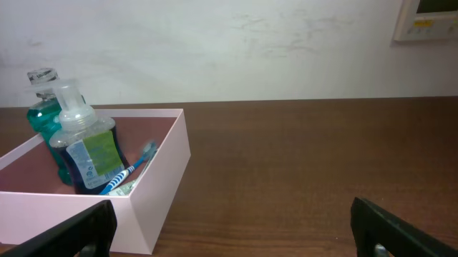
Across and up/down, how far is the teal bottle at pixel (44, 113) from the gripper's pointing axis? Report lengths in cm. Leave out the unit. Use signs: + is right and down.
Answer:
(-24.6, 3.9)
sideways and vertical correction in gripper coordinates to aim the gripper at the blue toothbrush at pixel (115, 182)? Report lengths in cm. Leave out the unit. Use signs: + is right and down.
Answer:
(-16.7, 14.6)
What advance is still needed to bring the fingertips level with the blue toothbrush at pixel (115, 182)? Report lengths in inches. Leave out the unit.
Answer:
8.1
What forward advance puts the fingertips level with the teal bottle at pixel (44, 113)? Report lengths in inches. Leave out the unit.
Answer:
8.4
